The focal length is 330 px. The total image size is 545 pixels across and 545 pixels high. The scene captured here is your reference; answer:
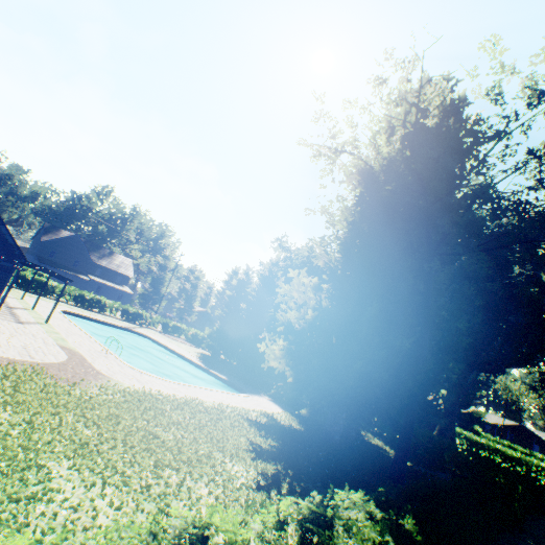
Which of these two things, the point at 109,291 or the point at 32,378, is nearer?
the point at 32,378

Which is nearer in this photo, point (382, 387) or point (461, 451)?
point (382, 387)

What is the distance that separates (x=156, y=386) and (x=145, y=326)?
32842 mm

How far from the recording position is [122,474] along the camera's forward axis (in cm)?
780

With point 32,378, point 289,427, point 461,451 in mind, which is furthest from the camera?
point 461,451

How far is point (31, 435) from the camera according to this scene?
7821 mm

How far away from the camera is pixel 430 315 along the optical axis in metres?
16.5

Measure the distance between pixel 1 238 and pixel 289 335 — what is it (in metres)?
18.3

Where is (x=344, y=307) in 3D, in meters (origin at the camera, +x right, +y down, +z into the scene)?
(4.14, 1.99, 19.69)

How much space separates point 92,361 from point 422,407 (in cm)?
1785

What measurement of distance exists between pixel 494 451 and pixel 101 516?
5548 cm

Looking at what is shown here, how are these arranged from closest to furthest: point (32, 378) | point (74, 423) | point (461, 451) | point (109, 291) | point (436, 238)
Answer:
point (74, 423) < point (32, 378) < point (436, 238) < point (461, 451) < point (109, 291)

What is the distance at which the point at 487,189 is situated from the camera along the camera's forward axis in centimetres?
1355

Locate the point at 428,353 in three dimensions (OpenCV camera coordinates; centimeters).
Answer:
(934, 480, 2068)

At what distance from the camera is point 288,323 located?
18.7 m

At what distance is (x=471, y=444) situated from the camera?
4841cm

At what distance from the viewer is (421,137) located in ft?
66.1

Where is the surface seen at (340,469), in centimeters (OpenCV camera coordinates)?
(293, 842, 1498)

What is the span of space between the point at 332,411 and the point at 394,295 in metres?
7.45

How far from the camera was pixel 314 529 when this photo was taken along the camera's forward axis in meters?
5.27

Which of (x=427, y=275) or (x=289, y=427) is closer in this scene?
(x=427, y=275)

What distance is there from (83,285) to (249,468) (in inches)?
2839

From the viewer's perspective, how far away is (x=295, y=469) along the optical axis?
41.8 feet
